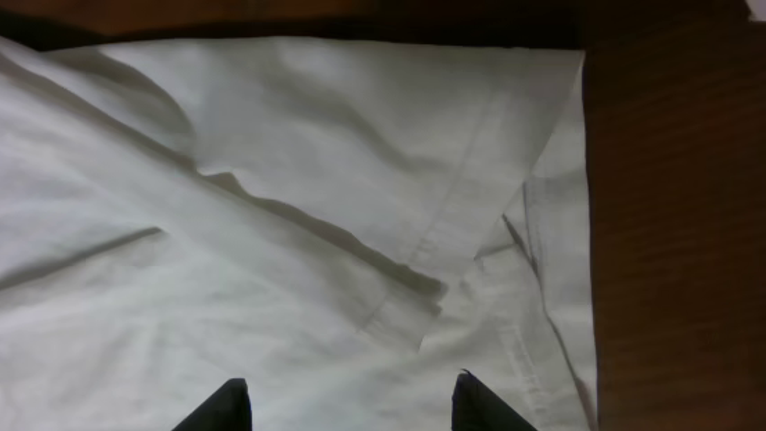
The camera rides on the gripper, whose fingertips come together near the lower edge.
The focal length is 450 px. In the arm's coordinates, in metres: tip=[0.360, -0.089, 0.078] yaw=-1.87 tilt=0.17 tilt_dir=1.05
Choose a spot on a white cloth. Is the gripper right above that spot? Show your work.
White cloth: pixel (334, 279)
Spot straight below the gripper: (387, 253)
Error right in the image ≈ -0.020 m
Error up in the image ≈ -0.013 m
Image right, in the arm's axes = (cos(yaw), sin(yaw)) = (cos(-1.87), sin(-1.87)) = (-0.295, -0.956)
Image up, in the arm's axes = (-sin(yaw), cos(yaw)) = (0.956, -0.295)
Move = error right × image right + error up × image up = -0.020 × (-0.295, -0.956) + (-0.013) × (0.956, -0.295) = (-0.007, 0.023) m
Goal = tip + move = (0.360, -0.089) + (-0.007, 0.023) = (0.353, -0.066) m
Distance to move = √((-0.007)² + 0.023²) = 0.024 m
Lined up (within 0.02 m)? 0.024 ≥ 0.02, so no
